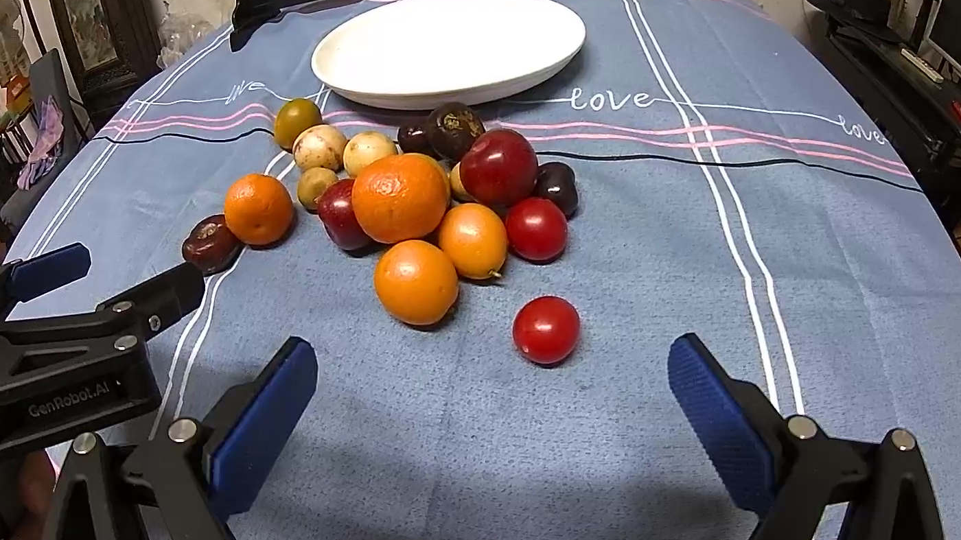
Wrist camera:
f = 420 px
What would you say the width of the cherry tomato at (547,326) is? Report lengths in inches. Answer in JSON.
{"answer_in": 1.1}
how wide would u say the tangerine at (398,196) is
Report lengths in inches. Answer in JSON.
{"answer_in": 1.8}
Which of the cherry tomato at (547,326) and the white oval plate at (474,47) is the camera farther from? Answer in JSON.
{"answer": "white oval plate"}
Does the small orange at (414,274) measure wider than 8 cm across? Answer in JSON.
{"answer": false}
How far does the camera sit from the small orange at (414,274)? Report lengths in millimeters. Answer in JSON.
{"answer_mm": 181}
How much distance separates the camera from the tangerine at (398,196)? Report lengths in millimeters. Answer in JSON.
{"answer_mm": 187}
